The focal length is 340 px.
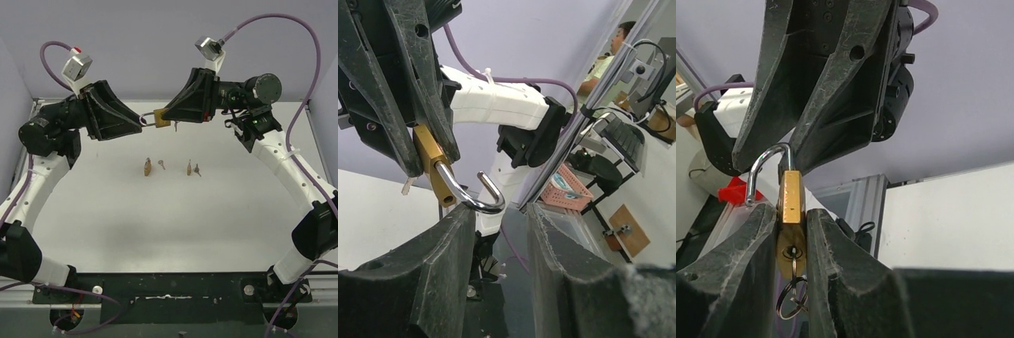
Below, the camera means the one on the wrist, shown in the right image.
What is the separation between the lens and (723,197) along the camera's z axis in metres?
1.10

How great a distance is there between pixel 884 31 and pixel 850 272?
157 millimetres

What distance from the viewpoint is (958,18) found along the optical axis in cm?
61.9

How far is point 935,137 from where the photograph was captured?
800 mm

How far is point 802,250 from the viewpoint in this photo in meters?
0.13

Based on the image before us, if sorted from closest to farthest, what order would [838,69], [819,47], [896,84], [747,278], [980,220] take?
[747,278] → [838,69] → [819,47] → [896,84] → [980,220]

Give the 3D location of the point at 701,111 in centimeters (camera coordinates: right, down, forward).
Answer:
(-18.6, -7.6, 42.2)

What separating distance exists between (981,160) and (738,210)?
722 mm

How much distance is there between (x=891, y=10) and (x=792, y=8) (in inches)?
2.26

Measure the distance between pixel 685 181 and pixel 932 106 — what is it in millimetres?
2364

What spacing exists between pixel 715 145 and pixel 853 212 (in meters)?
0.46

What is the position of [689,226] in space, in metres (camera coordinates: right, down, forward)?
(-1.219, 0.455, 2.526)

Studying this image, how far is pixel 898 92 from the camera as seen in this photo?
0.33 meters

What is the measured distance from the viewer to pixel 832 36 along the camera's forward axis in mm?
208

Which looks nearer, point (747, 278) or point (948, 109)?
point (747, 278)

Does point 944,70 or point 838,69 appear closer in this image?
point 838,69

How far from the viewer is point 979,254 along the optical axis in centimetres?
63.3

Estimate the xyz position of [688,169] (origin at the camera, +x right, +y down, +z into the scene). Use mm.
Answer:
(-1280, 4, 2636)

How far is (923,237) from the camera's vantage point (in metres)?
0.71

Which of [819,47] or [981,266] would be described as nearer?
[819,47]

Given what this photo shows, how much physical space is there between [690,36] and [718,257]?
770 millimetres

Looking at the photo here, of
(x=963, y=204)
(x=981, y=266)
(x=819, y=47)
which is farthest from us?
(x=963, y=204)

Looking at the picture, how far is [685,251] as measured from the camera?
2.42 metres
